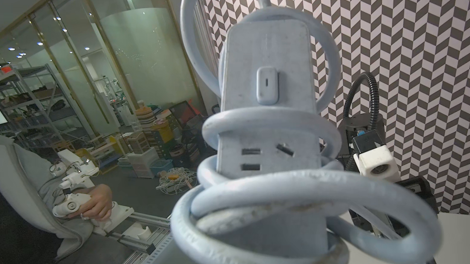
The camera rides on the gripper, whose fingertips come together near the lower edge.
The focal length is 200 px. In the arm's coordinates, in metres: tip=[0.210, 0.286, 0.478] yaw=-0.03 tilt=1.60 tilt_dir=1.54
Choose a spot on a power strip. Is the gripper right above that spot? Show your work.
Power strip: pixel (266, 81)
Spot straight below the gripper: (261, 258)
Offset right in the picture ≈ 0.013 m
Offset up in the picture ≈ 0.023 m
Picture right, in the arm's axes = (cos(yaw), sin(yaw)) = (cos(-0.03), sin(-0.03)) = (1.000, -0.030)
Picture up, in the arm's axes = (-sin(yaw), cos(yaw)) = (0.030, 1.000)
Move = offset right × picture right + offset up × picture up = 0.013 × (1.000, -0.030) + 0.023 × (0.030, 1.000) = (0.014, 0.023) m
Goal = tip + move = (0.210, 0.286) + (0.014, 0.023) = (0.224, 0.309) m
Distance to move = √(0.014² + 0.023²) = 0.027 m
Lined up (within 0.02 m)? 0.027 ≥ 0.02, so no
